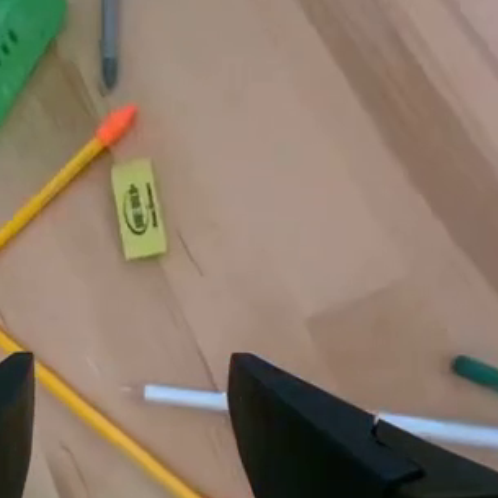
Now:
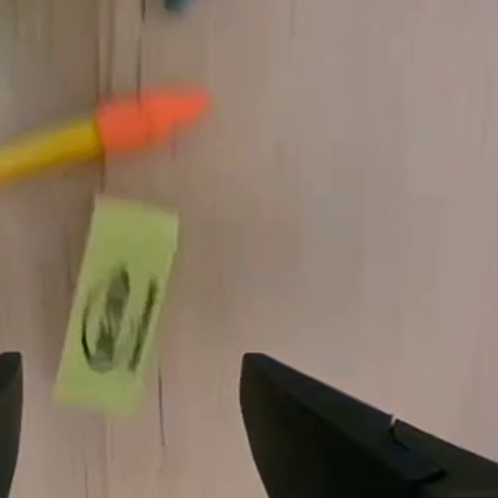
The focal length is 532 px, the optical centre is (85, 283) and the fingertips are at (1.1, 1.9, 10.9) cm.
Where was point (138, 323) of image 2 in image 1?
[149, 204]
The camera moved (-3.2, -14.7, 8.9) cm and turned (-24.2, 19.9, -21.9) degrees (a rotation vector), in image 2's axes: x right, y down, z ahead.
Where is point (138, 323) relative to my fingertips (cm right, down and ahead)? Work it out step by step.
Same point in image 1: (149, 204)
Lens distortion: small
With the camera's turn undone = (149, 204) rotated by (24.2, -19.9, 21.9) degrees = (38, -57)
Parallax in y = -57 - 323 = -380 px
Pixels from centre = -57 - 283 = -340 px
Depth = (focal length * move down - pixels from centre * move ahead) / parallax = (532 * (-14.7) - (-340) * 8.9) / (-380) = (-7820.4 - (-3026)) / (-380) = -4794.4 / (-380) = 12.6 cm
Right of the camera = (x - centre x) * depth / focal length = (138 - 85) * 12.6 / 532 = 1.3 cm
Down from the camera = (y - centre y) * depth / focal length = (323 - 283) * 12.6 / 532 = 0.9 cm
Offset = (right, down, depth) - fingertips = (1.3, 0.9, 12.6) - (1.1, 1.9, 10.9) = (0.2, -1.0, 1.7) cm
Would closing now pinch that exact spot? no
